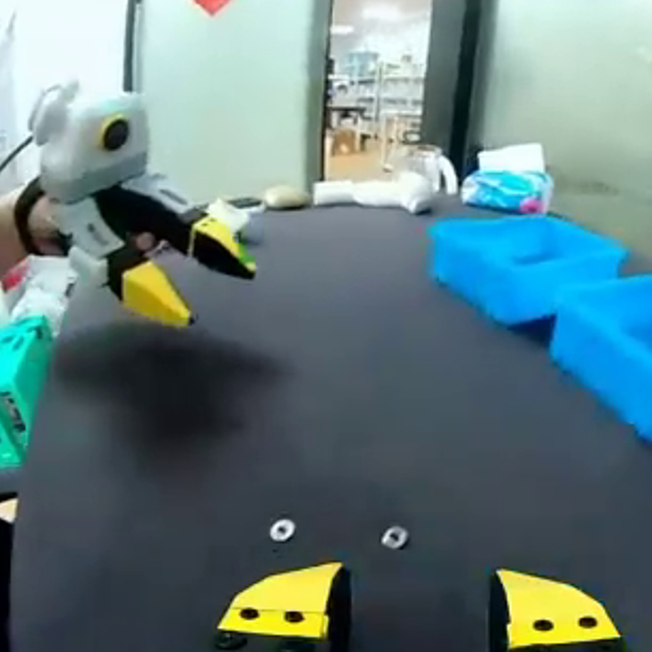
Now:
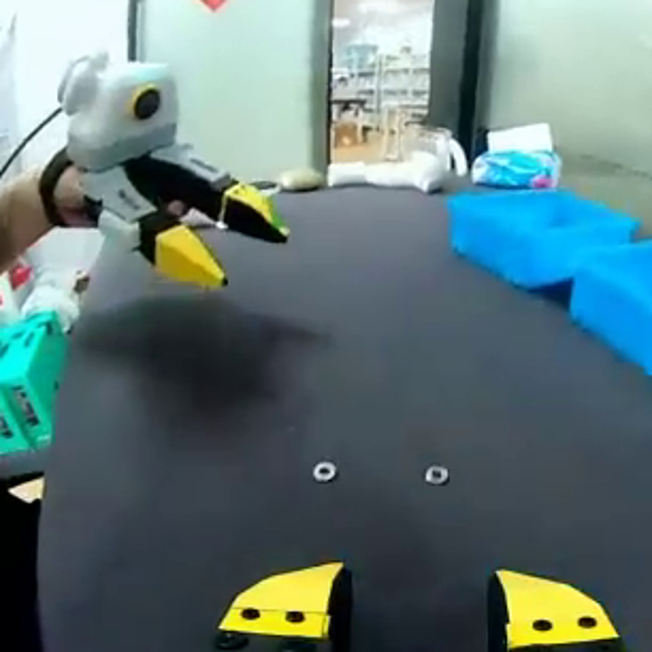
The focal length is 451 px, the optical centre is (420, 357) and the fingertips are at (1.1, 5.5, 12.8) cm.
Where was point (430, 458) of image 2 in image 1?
[395, 509]
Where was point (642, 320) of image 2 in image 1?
[621, 364]
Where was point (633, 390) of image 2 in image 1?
[612, 440]
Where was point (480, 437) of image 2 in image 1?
[450, 481]
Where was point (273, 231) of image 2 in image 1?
[240, 267]
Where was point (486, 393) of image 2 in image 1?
[456, 443]
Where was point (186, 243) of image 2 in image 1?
[153, 281]
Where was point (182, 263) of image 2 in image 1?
[148, 300]
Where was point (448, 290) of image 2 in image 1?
[427, 323]
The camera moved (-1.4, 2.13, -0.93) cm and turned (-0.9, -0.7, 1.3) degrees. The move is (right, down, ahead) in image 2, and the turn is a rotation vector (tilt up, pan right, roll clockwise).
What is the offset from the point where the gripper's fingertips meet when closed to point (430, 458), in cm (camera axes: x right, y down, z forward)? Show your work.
Match in image 1: (395, 509)
Lens distortion: too large to triangulate
Estimated depth ≈ 20.5 cm
Right of the camera = (x - centre x) × depth / focal length = (430 - 420) × 20.5 / 451 = 0.5 cm
Down from the camera = (y - centre y) × depth / focal length = (458 - 357) × 20.5 / 451 = 4.6 cm
From the fingertips = (right, down, depth) - fingertips = (0.5, 4.6, 20.5) - (1.1, 5.5, 12.8) = (-0.6, -0.9, 7.7) cm
Between the fingers? no
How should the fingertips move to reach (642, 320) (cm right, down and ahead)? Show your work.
Match in image 1: (621, 364)
Lens distortion: too large to triangulate
Estimated depth ≈ 26.2 cm
Right of the camera ≈ 14.1 cm
Down from the camera ≈ -2.4 cm
From the fingertips = (right, down, depth) - fingertips = (14.1, -2.4, 26.2) - (1.1, 5.5, 12.8) = (13.0, -7.9, 13.4) cm
Between the fingers? no
